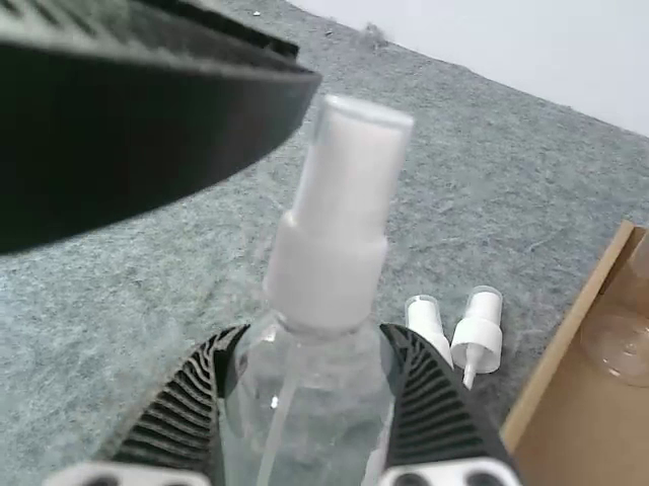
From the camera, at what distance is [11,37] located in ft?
0.245

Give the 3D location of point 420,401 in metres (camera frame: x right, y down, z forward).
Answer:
(0.018, 0.032, 0.094)

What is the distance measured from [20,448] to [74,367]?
4.0 centimetres

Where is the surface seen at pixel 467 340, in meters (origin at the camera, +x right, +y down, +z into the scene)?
(0.063, 0.045, 0.213)

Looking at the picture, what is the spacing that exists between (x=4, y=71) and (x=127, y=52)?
0.86 inches

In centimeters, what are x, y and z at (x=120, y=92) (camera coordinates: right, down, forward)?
(-4.1, -2.9, 8.8)

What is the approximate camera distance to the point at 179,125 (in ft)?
0.325

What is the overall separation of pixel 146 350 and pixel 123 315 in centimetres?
2.8

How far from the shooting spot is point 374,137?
83mm

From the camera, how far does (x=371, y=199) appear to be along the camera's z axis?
87mm

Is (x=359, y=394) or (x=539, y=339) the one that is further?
(x=539, y=339)

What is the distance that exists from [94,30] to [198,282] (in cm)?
18.8

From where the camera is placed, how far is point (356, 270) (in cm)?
9.1

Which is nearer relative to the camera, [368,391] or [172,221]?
[368,391]

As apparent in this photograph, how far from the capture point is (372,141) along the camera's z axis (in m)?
0.083

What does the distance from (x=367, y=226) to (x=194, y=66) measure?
1.94 inches

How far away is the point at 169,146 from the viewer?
0.101 m

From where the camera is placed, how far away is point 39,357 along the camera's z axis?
22.6 cm

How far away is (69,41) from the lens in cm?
8.2

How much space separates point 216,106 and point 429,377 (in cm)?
7.6

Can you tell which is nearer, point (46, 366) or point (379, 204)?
point (379, 204)
